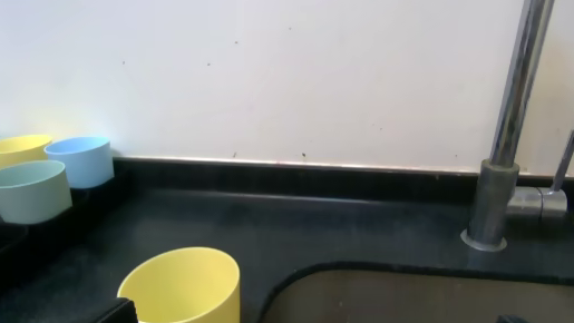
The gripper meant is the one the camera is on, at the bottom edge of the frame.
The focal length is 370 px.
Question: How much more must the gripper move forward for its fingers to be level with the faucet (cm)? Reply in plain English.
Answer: That'd be 26.1 centimeters.

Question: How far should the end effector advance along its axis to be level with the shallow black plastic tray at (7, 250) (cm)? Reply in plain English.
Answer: It's 20.3 centimeters.

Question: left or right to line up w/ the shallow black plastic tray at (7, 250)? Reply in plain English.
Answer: My answer: left.

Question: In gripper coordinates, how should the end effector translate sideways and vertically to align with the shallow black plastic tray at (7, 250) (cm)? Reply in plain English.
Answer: The gripper should go 29.7 centimeters to the left and 13.4 centimeters down.

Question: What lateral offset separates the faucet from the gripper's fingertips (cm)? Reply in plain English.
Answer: 19.3 centimeters to the right, more or less.

